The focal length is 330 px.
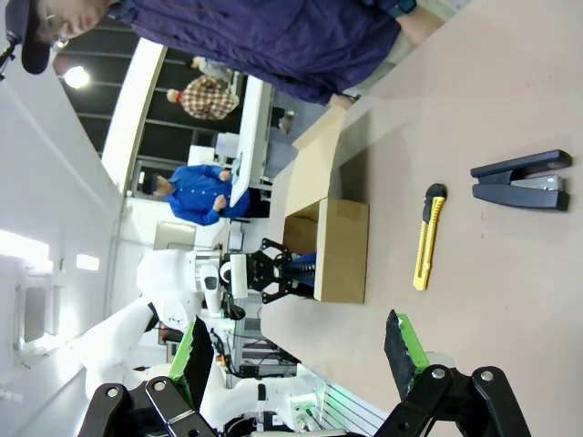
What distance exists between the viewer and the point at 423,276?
42.6 centimetres

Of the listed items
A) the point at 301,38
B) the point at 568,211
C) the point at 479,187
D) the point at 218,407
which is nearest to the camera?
the point at 568,211

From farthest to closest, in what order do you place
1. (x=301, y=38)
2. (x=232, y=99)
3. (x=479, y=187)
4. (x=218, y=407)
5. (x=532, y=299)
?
1. (x=232, y=99)
2. (x=218, y=407)
3. (x=301, y=38)
4. (x=479, y=187)
5. (x=532, y=299)

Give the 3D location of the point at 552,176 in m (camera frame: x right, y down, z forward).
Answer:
(0.239, -0.046, 0.235)

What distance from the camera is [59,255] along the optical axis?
2.933 m

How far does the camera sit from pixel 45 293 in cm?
253.1

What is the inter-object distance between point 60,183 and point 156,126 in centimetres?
396.1

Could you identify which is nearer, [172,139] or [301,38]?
[301,38]

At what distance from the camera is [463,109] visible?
1.258 feet

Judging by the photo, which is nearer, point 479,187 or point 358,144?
point 479,187

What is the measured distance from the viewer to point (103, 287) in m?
4.948

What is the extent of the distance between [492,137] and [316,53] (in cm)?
45.7

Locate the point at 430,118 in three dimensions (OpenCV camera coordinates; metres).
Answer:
(0.208, -0.161, 0.451)

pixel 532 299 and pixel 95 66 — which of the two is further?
pixel 95 66

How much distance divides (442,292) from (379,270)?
15.6cm

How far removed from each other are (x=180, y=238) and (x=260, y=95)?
466.7cm

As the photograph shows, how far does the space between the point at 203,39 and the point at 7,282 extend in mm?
2424

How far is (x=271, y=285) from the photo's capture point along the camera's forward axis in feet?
2.415

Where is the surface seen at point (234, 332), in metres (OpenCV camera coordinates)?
(-0.411, 0.765, 2.286)

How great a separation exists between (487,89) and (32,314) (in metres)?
3.305

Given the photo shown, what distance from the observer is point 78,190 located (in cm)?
338.4

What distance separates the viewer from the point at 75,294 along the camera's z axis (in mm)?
3476

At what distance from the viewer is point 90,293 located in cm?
416.7
